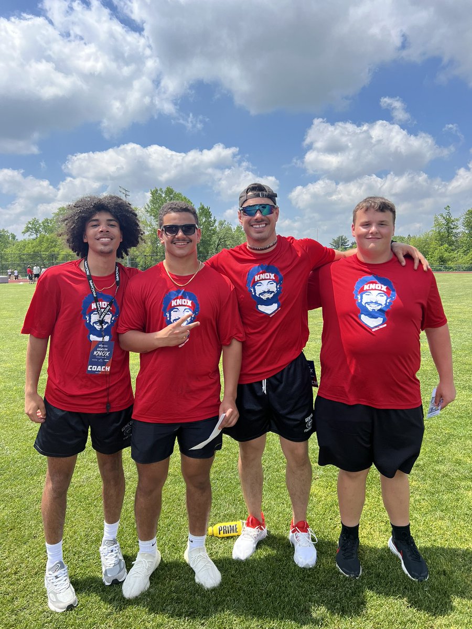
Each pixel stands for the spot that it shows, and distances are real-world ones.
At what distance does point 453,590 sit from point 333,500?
1.14 m

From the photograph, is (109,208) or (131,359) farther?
(131,359)

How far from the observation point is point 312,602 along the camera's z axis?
2.28 meters

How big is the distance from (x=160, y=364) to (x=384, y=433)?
5.11ft

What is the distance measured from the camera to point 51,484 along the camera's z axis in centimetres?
245

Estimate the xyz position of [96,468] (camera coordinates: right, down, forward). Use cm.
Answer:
(-150, 165, 391)

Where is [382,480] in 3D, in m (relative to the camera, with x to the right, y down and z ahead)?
(1.04, 1.19, 2.59)

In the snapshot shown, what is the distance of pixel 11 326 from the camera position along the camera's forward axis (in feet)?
39.9

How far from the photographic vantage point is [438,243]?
64.1 m

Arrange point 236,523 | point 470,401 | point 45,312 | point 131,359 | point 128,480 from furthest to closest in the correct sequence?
point 131,359 > point 470,401 > point 128,480 > point 236,523 > point 45,312

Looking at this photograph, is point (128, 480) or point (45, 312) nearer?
point (45, 312)

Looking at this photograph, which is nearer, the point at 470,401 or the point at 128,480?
the point at 128,480

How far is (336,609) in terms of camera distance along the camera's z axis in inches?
87.3

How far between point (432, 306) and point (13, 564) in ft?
11.2

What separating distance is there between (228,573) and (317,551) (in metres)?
0.70

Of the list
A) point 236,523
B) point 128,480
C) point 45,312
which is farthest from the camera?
point 128,480

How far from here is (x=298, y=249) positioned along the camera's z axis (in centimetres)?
284

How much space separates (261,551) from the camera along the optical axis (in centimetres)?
274

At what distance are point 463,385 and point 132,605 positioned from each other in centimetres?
603

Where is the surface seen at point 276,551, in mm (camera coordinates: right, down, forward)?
(305, 1779, 2736)

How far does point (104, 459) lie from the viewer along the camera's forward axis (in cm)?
259

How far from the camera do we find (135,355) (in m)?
8.82

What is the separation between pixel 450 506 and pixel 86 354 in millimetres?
3300
